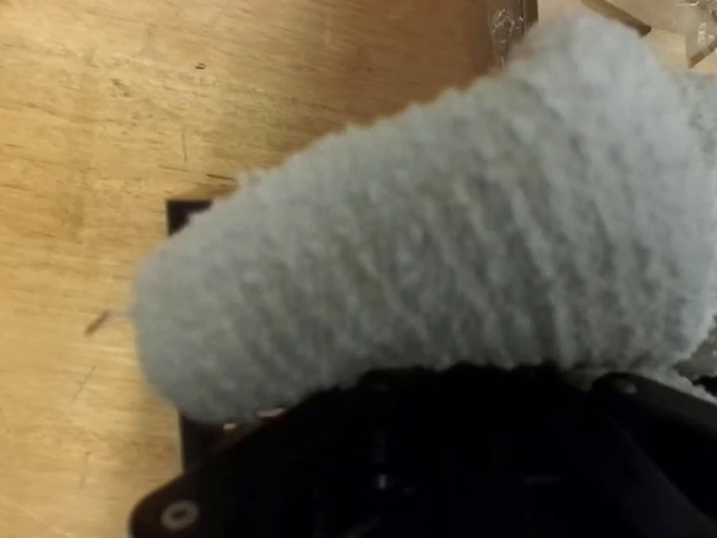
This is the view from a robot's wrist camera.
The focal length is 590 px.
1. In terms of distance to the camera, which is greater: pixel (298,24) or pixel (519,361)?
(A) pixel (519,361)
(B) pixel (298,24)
B
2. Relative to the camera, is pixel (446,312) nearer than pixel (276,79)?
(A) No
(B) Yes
B
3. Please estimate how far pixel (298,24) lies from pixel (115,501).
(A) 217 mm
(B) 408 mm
A
